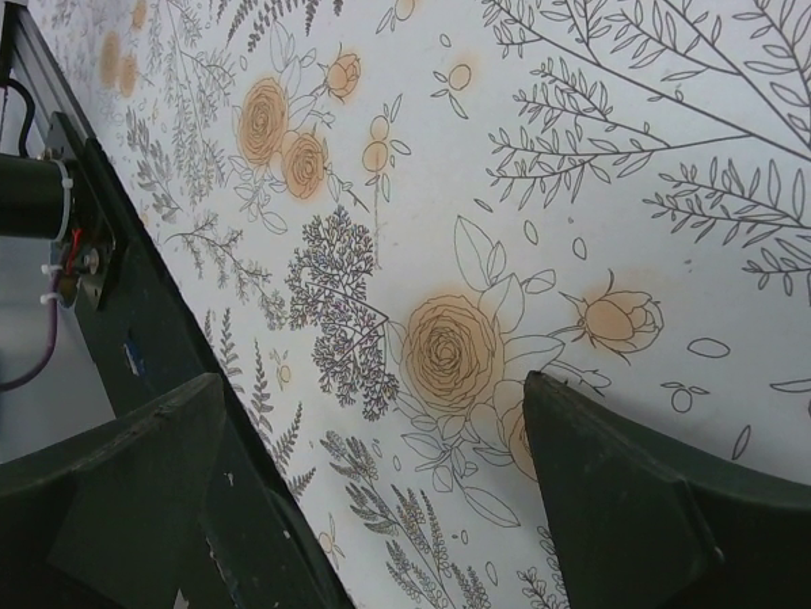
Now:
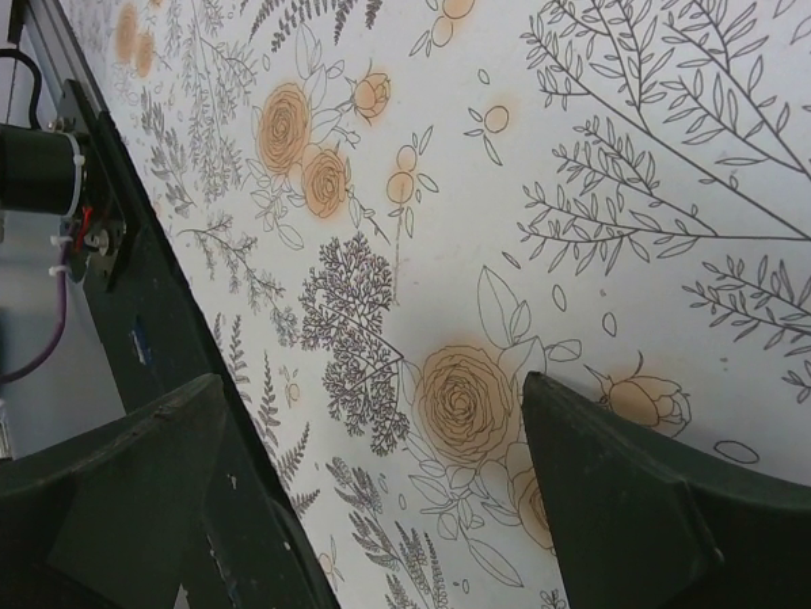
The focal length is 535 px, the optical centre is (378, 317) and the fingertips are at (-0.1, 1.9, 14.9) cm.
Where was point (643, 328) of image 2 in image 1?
[610, 247]
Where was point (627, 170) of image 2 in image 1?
[582, 101]
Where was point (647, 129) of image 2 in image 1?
[597, 61]
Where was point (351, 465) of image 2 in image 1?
[345, 436]
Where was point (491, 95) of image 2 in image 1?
[453, 56]
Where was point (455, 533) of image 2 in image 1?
[450, 485]
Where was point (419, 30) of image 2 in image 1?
[383, 8]
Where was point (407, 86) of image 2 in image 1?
[376, 61]
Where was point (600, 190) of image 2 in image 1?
[559, 125]
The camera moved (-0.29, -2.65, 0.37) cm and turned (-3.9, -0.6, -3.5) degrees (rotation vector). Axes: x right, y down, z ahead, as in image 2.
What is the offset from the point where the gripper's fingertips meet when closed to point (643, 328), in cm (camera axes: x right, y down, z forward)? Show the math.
In image 1: (610, 247)
Lens distortion: small
With the camera's turn undone = (610, 247) rotated by (3.9, 0.6, 3.5) degrees = (624, 224)
Parallax in y = 224 - 328 = -104 px
Pixels from centre = 224 - 317 = -93 px
Depth = (focal length * move down - pixels from centre * move ahead) / parallax = (535 * (-2.65) - (-93) * 0.37) / (-104) = (-1417.75 - (-34.41)) / (-104) = -1383.34 / (-104) = 13.3 cm
Right of the camera = (x - centre x) * depth / focal length = (643 - 378) * 13.3 / 535 = 6.6 cm
Down from the camera = (y - centre y) * depth / focal length = (328 - 317) * 13.3 / 535 = 0.3 cm
From the fingertips = (right, down, depth) - fingertips = (6.6, 0.3, 13.3) - (-0.1, 1.9, 14.9) = (6.7, -1.6, -1.6) cm
Between the fingers? no
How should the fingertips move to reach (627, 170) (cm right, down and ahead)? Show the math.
In image 1: (582, 101)
Lens distortion: small
With the camera's turn undone = (582, 101) rotated by (3.9, 0.6, 3.5) degrees = (609, 70)
Parallax in y = 70 - 170 = -100 px
Pixels from centre = 70 - 317 = -247 px
Depth = (focal length * move down - pixels from centre * move ahead) / parallax = (535 * (-2.65) - (-247) * 0.37) / (-100) = (-1417.75 - (-91.39)) / (-100) = -1326.36 / (-100) = 13.3 cm
Right of the camera = (x - centre x) * depth / focal length = (627 - 378) * 13.3 / 535 = 6.2 cm
Down from the camera = (y - centre y) * depth / focal length = (170 - 317) * 13.3 / 535 = -3.7 cm
From the fingertips = (right, down, depth) - fingertips = (6.2, -3.7, 13.3) - (-0.1, 1.9, 14.9) = (6.3, -5.6, -1.6) cm
Between the fingers? no
